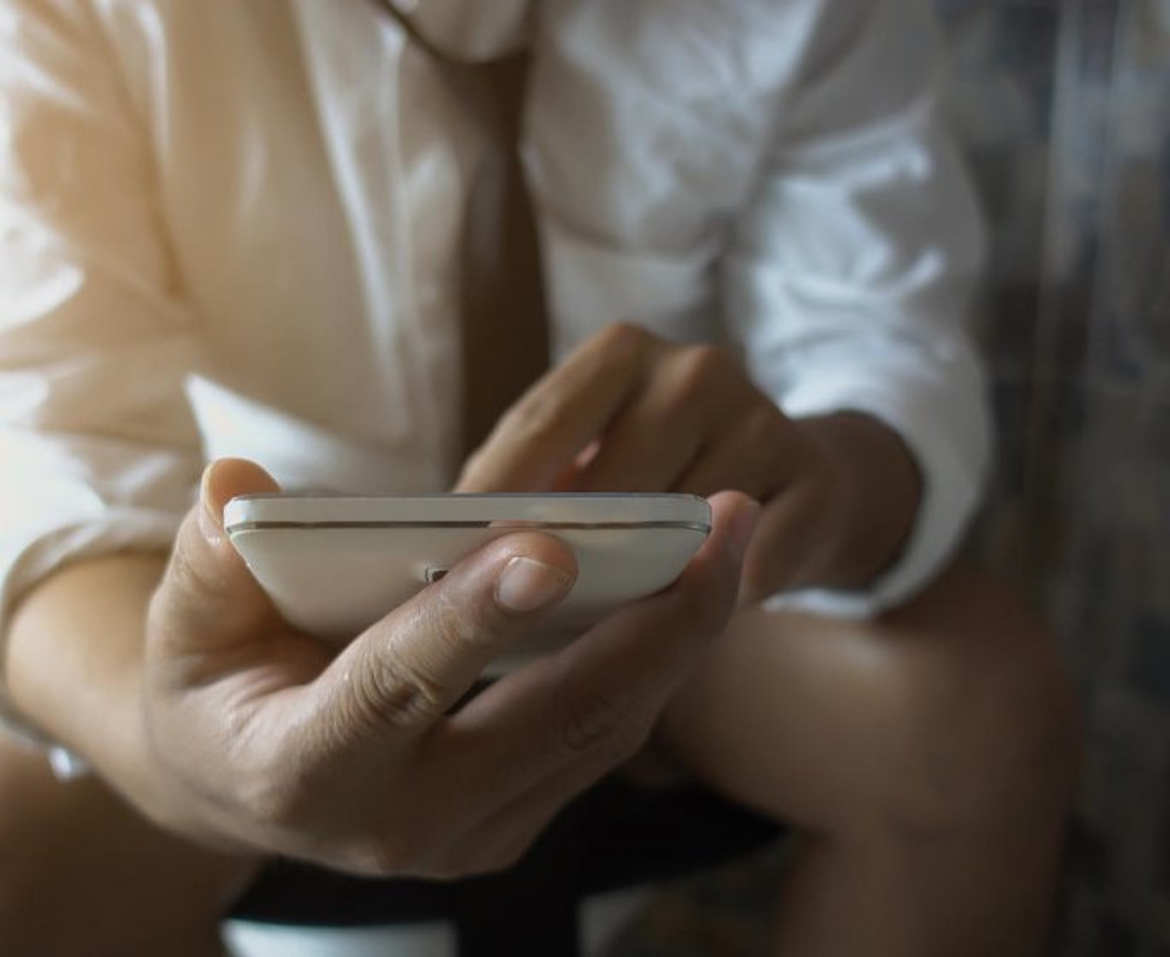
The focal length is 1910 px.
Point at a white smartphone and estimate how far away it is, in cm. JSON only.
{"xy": [436, 532], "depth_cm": 29.2}
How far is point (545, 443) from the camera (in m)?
0.378
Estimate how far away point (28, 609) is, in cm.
40.8
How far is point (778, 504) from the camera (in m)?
0.406
